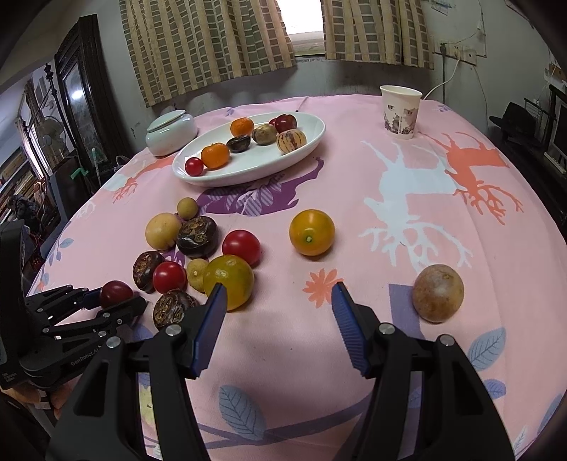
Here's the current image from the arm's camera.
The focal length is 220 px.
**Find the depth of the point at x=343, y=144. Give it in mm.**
Roughly 311mm from the viewpoint.

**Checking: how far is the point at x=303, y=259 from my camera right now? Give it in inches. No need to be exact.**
Its depth is about 7in.

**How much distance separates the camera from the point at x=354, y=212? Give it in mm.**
Estimated at 207mm.

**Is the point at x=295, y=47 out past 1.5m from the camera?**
No

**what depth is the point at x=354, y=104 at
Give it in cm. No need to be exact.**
That's 44cm.

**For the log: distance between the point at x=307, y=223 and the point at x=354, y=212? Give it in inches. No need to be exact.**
3in

